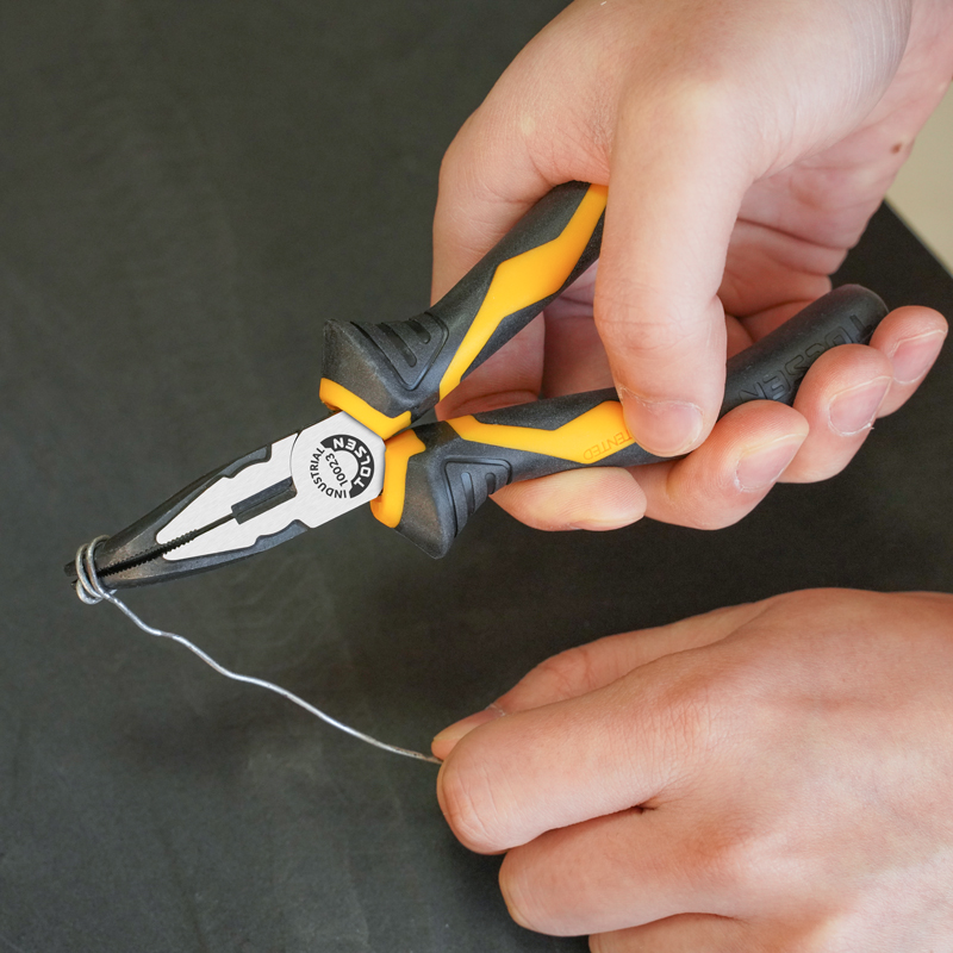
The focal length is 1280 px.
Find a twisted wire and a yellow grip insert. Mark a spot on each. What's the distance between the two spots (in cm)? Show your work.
Twisted wire: at (104, 593), depth ≈ 23.1 cm
Yellow grip insert: at (528, 282), depth ≈ 24.8 cm
Gap in the image plane ≈ 9.7 cm
Depth gap = 24.8 - 23.1 = 1.7 cm
Total distance = √(gap in the image plane² + depth gap²) = √(9.7² + 1.7²) = 9.8 cm
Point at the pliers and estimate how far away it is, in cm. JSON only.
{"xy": [442, 450], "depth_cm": 24.6}
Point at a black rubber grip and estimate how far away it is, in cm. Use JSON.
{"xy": [496, 463], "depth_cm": 25.1}
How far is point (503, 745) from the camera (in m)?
0.248
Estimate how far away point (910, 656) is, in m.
0.244
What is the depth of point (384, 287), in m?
0.334
